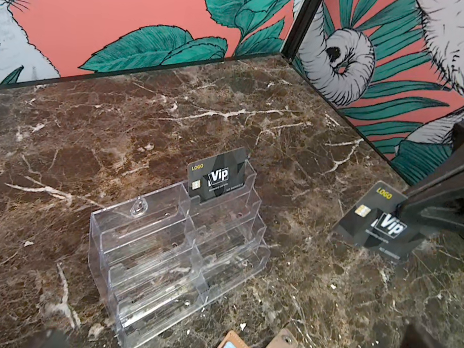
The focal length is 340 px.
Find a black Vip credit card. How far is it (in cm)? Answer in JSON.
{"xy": [217, 176], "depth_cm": 41.3}
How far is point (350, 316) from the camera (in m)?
0.454
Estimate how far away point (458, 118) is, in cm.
66.6
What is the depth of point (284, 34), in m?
0.900
